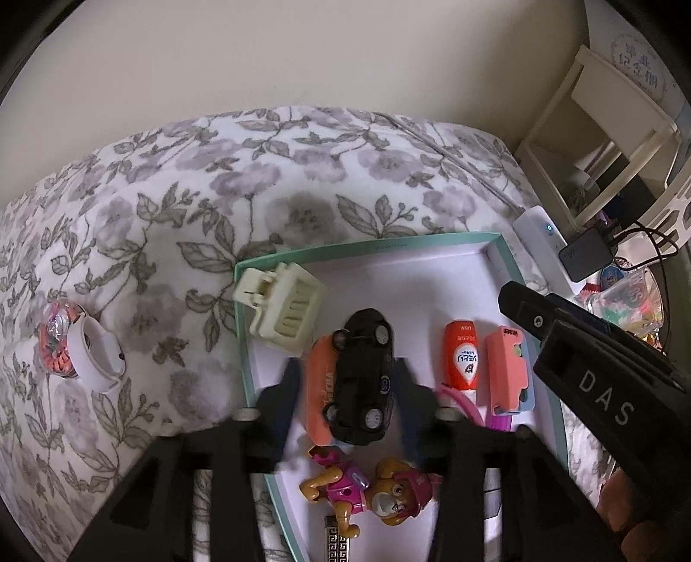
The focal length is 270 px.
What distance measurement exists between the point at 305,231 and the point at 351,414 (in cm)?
15.2

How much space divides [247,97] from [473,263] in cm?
35.6

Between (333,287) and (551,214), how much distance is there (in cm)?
41.3

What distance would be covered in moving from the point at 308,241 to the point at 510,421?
0.732 feet

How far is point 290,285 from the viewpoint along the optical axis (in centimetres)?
15.4

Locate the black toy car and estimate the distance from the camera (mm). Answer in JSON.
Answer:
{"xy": [363, 381], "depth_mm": 130}

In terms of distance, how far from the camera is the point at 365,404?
0.124m

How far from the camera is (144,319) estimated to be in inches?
6.65

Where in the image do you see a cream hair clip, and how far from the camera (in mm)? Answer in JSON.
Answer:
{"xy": [281, 303], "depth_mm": 147}

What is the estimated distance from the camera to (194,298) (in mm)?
182

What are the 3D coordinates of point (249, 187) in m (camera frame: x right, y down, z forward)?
(-0.091, -0.104, 0.227)

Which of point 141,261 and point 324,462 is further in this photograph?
point 141,261

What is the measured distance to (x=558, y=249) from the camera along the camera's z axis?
228 millimetres

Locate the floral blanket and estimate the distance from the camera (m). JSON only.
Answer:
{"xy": [173, 216], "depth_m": 0.205}

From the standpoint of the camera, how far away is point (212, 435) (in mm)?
71

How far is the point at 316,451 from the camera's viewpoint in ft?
0.471

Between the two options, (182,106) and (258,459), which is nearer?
(258,459)

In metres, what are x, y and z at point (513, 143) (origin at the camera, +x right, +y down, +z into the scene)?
(0.339, -0.307, 0.387)

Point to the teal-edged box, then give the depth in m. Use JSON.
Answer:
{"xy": [501, 247], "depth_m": 0.214}

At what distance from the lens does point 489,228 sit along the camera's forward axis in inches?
9.97

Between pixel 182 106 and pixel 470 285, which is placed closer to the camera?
pixel 470 285

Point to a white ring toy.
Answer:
(87,350)
